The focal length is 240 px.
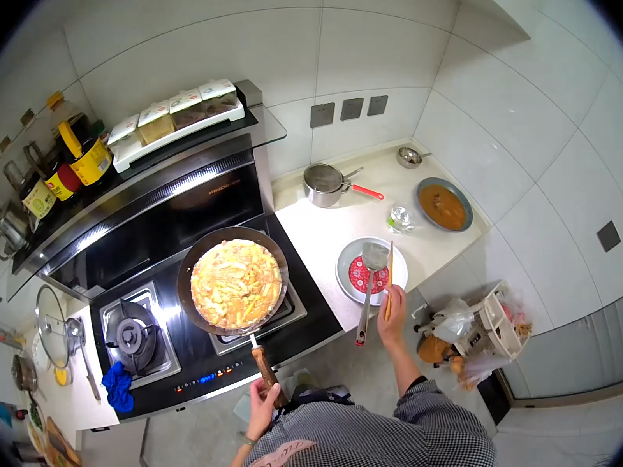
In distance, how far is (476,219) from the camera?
0.85 meters

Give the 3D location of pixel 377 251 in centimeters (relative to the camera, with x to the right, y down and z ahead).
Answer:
(22.6, 5.9, 79.7)

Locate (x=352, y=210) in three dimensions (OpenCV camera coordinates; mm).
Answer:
(160, -88, 919)

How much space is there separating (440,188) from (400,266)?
454 millimetres

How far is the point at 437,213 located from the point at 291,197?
59.1 cm

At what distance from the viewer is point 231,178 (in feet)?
2.57

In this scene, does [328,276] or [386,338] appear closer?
[386,338]

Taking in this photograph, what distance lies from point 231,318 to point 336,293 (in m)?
0.33

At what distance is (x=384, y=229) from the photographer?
880 millimetres

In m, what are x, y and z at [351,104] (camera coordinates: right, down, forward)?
(0.139, -0.464, 0.761)

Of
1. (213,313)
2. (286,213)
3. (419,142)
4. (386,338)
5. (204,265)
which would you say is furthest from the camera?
(419,142)

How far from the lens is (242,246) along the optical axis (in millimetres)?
716

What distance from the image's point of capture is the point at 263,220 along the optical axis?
34.93 inches

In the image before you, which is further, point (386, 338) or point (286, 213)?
point (286, 213)

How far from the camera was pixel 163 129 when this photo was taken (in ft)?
1.28

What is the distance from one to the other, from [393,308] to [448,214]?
0.55m

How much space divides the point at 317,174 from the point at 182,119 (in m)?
0.51

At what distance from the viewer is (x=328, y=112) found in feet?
2.45

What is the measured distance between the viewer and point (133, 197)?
1.350ft

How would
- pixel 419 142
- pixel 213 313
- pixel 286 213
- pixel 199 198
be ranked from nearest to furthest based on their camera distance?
1. pixel 213 313
2. pixel 199 198
3. pixel 286 213
4. pixel 419 142

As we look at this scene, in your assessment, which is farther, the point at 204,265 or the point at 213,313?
the point at 204,265

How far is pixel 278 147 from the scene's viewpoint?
31.95 inches

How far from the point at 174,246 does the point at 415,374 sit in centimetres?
85.2
